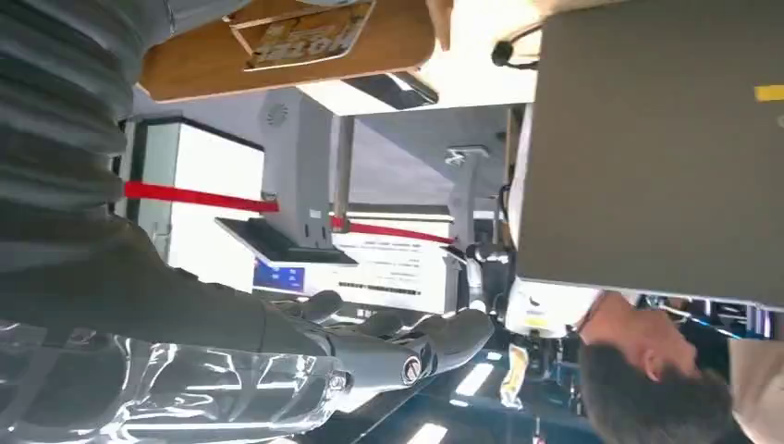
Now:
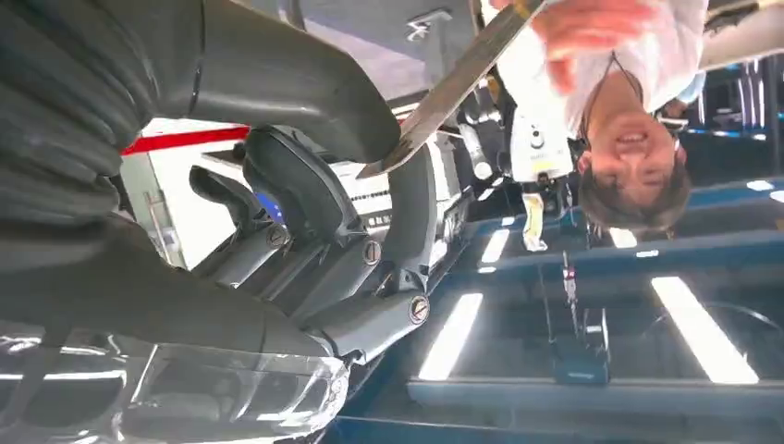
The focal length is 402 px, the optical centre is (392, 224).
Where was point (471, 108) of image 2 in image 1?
[483, 248]
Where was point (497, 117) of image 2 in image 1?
[505, 260]
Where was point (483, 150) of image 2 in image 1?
[483, 289]
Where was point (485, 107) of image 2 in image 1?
[496, 249]
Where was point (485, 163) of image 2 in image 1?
[482, 302]
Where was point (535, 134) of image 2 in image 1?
[536, 291]
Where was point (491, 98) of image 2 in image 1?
[503, 241]
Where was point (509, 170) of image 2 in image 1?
[503, 316]
